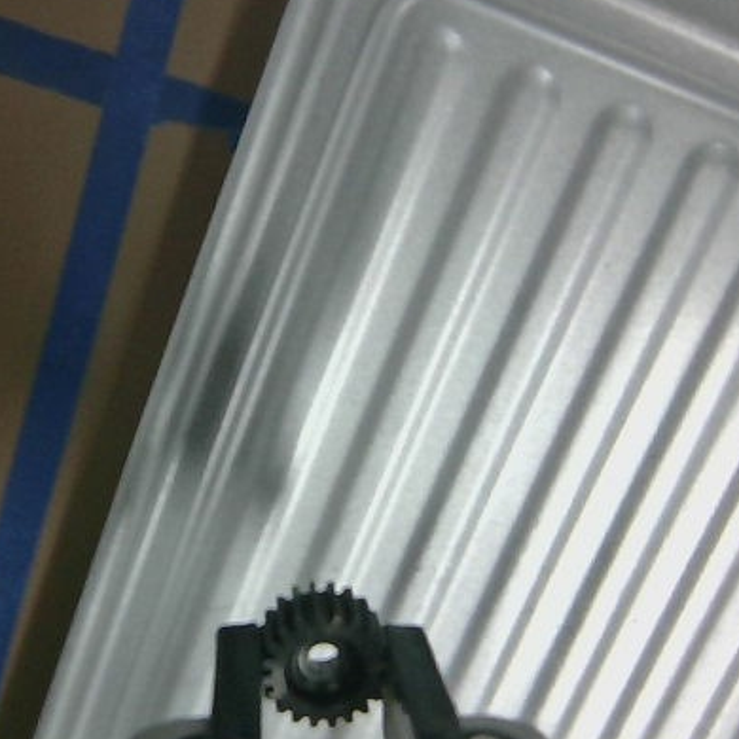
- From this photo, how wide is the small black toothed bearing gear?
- 0.019 metres.
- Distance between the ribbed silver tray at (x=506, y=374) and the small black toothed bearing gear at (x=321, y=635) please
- 0.071 metres.
